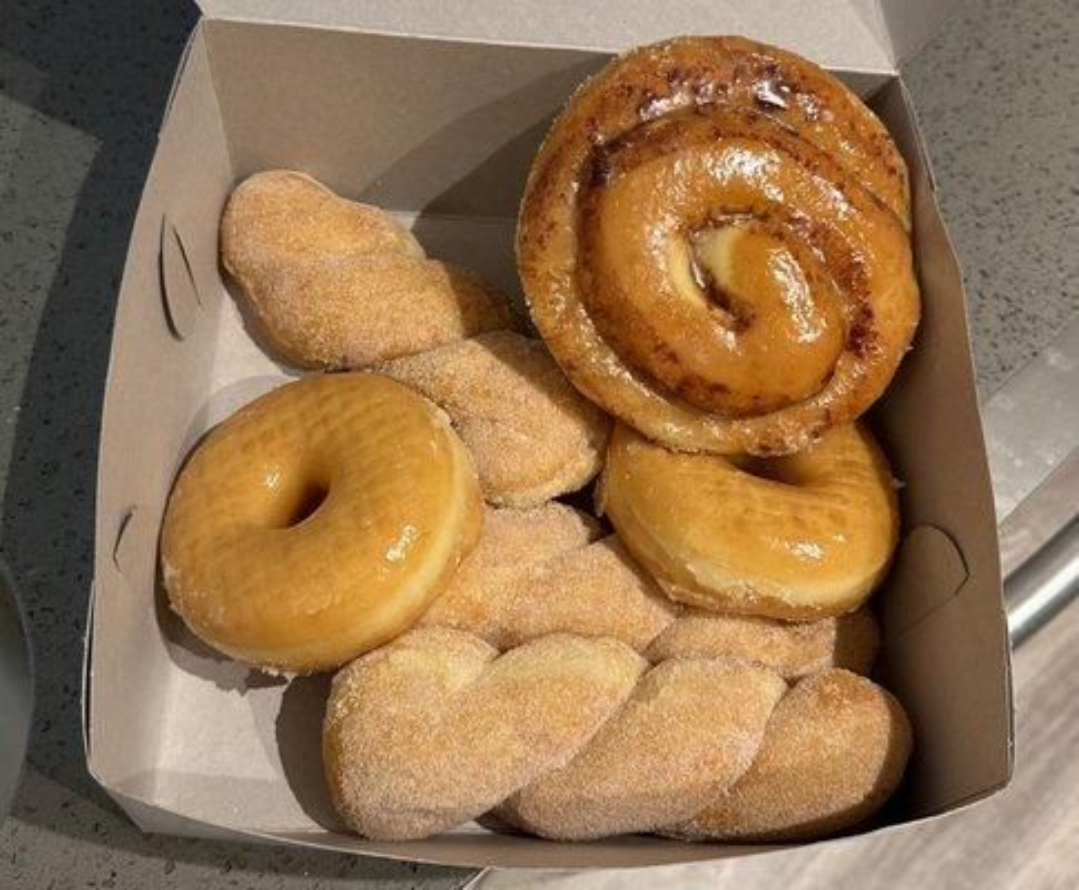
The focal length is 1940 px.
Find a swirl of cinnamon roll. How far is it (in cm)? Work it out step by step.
Location: (721, 248)
Opposite edges: (624, 56), (815, 434)
Size in the image = sqrt((815 - 624)^2 + (434 - 56)^2) = 424 px
Physical size: about 12.0 cm
Distance from the camera = focal length * physical size / size in the image = 1940 * 12.0 / 424 = 54.9 cm
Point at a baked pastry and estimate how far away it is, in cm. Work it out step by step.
Location: (599, 739)
Opposite edges: (323, 735), (906, 753)
Size in the image = sqrt((906 - 323)^2 + (753 - 735)^2) = 583 px
Physical size: about 16.2 cm
Distance from the camera = focal length * physical size / size in the image = 1940 * 16.2 / 583 = 53.9 cm
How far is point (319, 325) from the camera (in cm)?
60.3
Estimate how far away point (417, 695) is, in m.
0.539
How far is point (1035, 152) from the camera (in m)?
0.690
